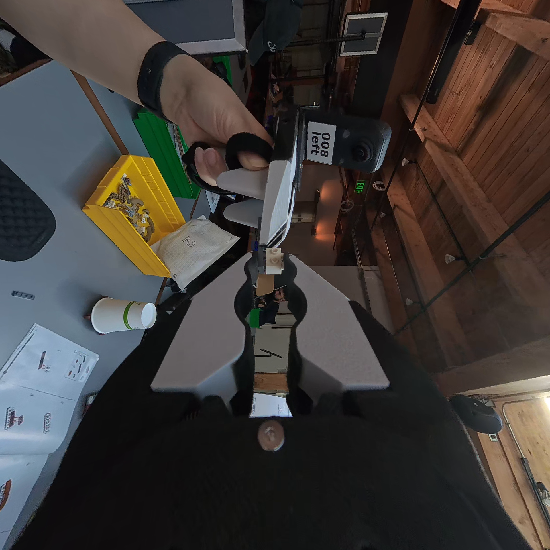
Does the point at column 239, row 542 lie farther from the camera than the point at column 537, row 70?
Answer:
no
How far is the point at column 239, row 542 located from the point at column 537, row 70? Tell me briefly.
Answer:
That's roughly 3731 millimetres.
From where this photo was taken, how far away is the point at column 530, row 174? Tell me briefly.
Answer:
The camera is 2178 millimetres from the point at column 530, row 174.
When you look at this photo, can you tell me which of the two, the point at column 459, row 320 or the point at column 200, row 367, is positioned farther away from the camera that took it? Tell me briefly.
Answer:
It's the point at column 459, row 320.
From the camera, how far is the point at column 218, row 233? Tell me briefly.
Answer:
Roughly 806 millimetres.
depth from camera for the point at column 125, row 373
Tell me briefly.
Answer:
The point at column 125, row 373 sits about 67 millimetres away.
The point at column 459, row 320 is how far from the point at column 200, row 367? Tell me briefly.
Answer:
About 3923 millimetres.
